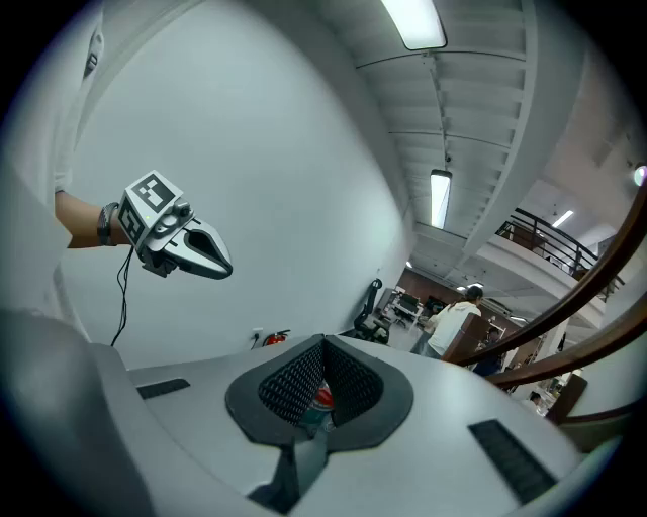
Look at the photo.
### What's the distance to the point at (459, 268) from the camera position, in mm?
3532

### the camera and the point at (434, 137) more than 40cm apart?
yes

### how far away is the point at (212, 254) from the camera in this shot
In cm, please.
21.6

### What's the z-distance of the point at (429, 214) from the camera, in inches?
92.4

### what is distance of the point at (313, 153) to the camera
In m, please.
0.819

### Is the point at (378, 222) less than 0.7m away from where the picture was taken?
no

